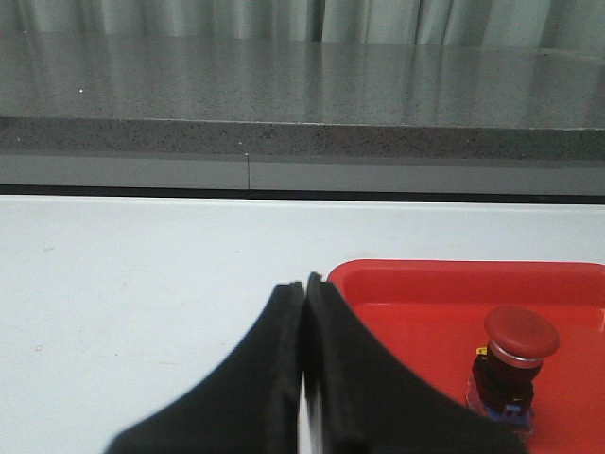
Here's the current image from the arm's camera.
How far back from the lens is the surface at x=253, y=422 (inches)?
2.4 inches
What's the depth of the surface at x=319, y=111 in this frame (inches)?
22.0 inches
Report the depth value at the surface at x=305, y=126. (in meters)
0.515 meters
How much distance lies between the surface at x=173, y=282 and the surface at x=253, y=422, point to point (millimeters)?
369 millimeters
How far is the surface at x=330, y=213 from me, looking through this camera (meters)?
0.535 meters
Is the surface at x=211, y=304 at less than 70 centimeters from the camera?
yes
